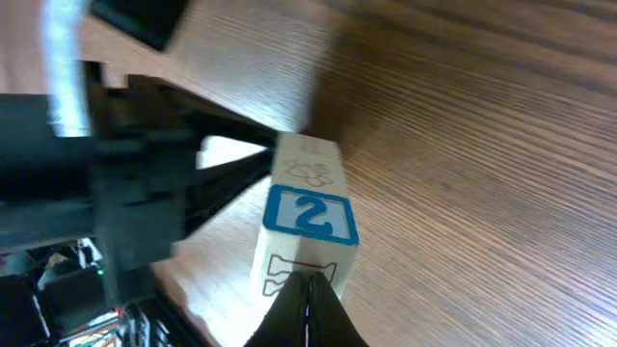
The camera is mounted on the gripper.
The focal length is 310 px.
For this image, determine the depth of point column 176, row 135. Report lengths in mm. 101 millimeters
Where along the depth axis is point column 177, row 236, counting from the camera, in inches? 4.6 inches
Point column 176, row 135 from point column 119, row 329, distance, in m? 0.394 meters
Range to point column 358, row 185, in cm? 16.7 centimeters
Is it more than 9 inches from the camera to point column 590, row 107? No
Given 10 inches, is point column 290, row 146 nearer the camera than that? Yes
